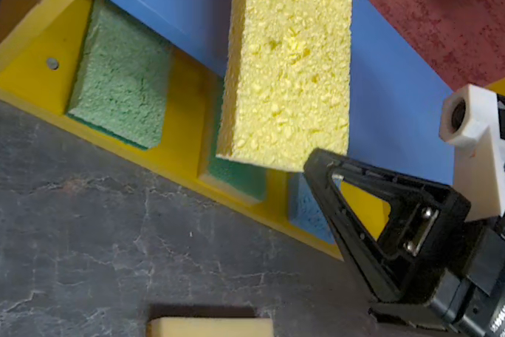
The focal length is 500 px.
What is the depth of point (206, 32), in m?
0.304
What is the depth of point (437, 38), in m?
0.795
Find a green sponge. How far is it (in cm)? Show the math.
Position in the image: (125, 63)
Opposite edges: (79, 62), (168, 84)
Span in the image = √((168 - 79)² + (84 - 62)²) = 92 px
Actual span ≈ 7.2 cm
Depth = focal length · actual span / span in the image = 500 · 7.2 / 92 = 39.1 cm
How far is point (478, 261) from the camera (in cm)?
23.2
